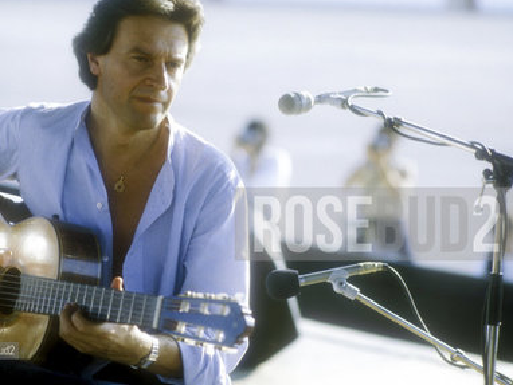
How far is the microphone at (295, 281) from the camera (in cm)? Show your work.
Edge pixels: (266, 279), (387, 267)
True size across the line of sight ≈ 26.6 cm
Size in pixels = √((387 - 266)² + (279 - 267)²) = 122 px
Focal length ≈ 2070 px
Distance = focal length · true size / size in pixels = 2070 · 26.6 / 122 = 451.3 cm
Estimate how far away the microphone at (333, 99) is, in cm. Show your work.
Edge pixels: (277, 104), (390, 91)
True size across the line of sight ≈ 24.3 cm
Size in pixels = √((390 - 277)² + (104 - 91)²) = 114 px
Distance = focal length · true size / size in pixels = 2070 · 24.3 / 114 = 441.2 cm
